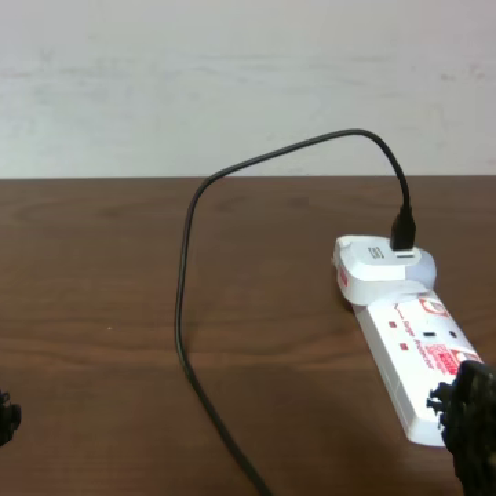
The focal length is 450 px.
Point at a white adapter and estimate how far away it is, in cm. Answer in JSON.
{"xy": [420, 346], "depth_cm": 29.7}
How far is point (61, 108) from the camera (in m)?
0.569
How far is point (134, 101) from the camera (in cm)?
56.5
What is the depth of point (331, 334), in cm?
33.9
